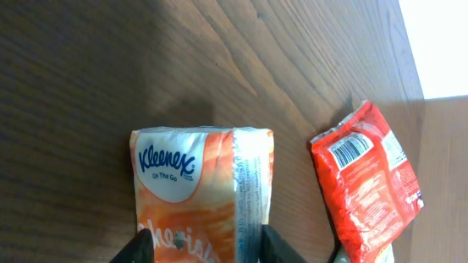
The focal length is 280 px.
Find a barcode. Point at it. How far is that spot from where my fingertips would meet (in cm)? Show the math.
Where the fingertips would meet: at (200, 251), depth: about 9.5 cm
Barcode: at (348, 150), depth: about 23.1 cm
Forward = object depth - fingertip depth = 23.1 - 9.5 = 13.6 cm
Right of the fingertips: about 12.4 cm
Down from the fingertips: about -3.5 cm
Total distance = sqrt(forward^2 + right^2 + down^2) = sqrt(13.6^2 + 12.4^2 + (-3.5)^2) = 18.7 cm
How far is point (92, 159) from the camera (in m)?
0.106
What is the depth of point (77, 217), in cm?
10.2
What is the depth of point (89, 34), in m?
0.104
